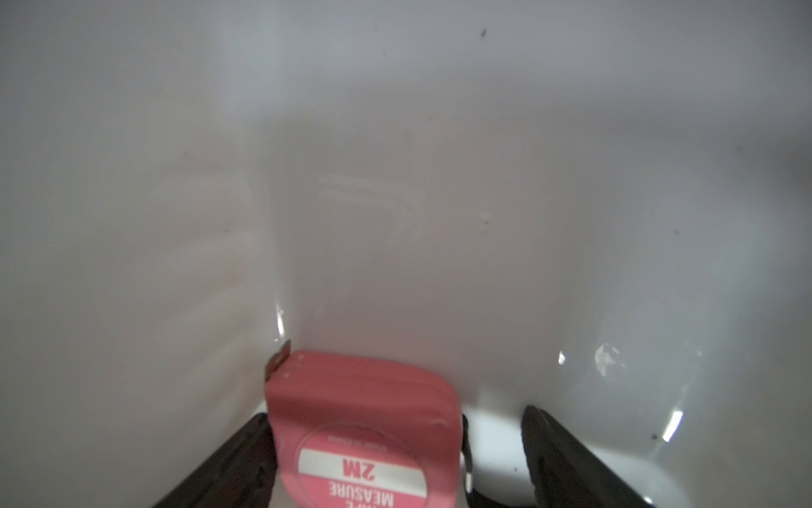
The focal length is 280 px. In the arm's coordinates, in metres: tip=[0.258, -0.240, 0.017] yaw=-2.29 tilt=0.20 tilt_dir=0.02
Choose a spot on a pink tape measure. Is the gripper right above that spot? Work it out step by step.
Pink tape measure: pixel (365, 408)
Where the gripper would land: (401, 426)
Offset right in the image ≈ -0.008 m
Offset up in the image ≈ 0.017 m
Image right, in the arm's axes = (cos(yaw), sin(yaw)) = (cos(-2.29), sin(-2.29)) = (-0.659, -0.752)
Image up, in the arm's axes = (-sin(yaw), cos(yaw)) = (0.752, -0.659)
Move = offset right · image right + offset up · image up = -0.008 · (-0.659, -0.752) + 0.017 · (0.752, -0.659) = (0.018, -0.005) m
Target = tip + move = (0.258, -0.240) + (0.018, -0.005) = (0.276, -0.245) m
Length of the move = √(0.018² + (-0.005)²) = 0.019 m
Lined up (within 0.02 m)? 0.019 < 0.02, so yes
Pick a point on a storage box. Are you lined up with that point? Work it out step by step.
Storage box: pixel (395, 131)
Where the gripper would land: (401, 426)
Offset right in the image ≈ -0.001 m
Offset up in the image ≈ 0.085 m
Image right, in the arm's axes = (cos(yaw), sin(yaw)) = (cos(-2.29), sin(-2.29)) = (-0.659, -0.752)
Image up, in the arm's axes = (-sin(yaw), cos(yaw)) = (0.752, -0.659)
Move = offset right · image right + offset up · image up = -0.001 · (-0.659, -0.752) + 0.085 · (0.752, -0.659) = (0.065, -0.055) m
Target = tip + move = (0.258, -0.240) + (0.065, -0.055) = (0.323, -0.295) m
Length of the move = √(0.065² + (-0.055)²) = 0.085 m
Lined up (within 0.02 m)? 0.085 ≥ 0.02, so no
